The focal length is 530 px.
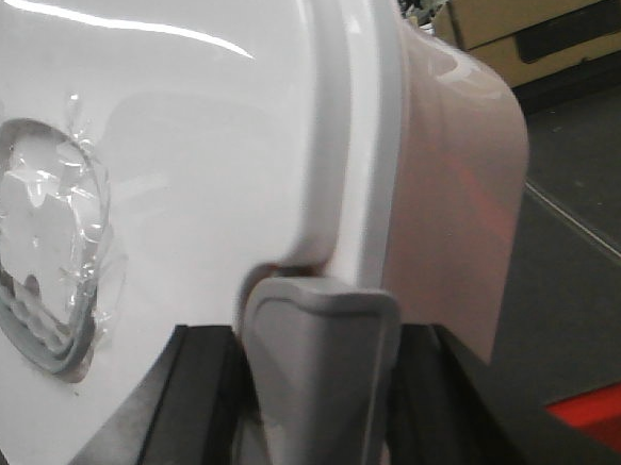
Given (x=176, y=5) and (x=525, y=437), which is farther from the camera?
(x=176, y=5)

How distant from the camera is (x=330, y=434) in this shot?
0.324 ft

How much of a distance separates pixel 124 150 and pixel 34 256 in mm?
75

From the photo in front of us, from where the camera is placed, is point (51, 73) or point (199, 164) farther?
point (51, 73)

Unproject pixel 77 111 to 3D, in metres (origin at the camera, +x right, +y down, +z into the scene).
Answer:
(-0.072, -0.038, 0.161)

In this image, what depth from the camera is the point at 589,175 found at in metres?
0.829

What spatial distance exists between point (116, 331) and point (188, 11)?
100 mm

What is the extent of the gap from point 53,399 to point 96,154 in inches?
4.22

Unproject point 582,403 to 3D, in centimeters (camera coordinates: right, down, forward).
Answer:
(24.8, 15.7, 49.3)

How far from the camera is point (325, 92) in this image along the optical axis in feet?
0.350

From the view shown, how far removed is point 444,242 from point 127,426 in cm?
7.7

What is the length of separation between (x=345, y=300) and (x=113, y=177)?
0.092 meters

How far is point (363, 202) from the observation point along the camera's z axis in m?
0.108

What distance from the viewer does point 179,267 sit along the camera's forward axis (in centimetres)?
13.8

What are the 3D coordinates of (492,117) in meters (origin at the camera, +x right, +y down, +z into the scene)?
(0.044, -0.028, 0.128)

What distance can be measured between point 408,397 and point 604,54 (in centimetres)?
110.8

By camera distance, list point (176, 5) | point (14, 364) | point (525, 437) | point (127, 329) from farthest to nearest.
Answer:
point (14, 364), point (127, 329), point (176, 5), point (525, 437)

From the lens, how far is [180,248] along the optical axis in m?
0.136

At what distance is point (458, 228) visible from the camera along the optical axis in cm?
12.4

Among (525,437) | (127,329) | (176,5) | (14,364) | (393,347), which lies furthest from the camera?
(14,364)

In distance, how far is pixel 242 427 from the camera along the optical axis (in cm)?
10.9

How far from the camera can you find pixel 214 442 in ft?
0.257
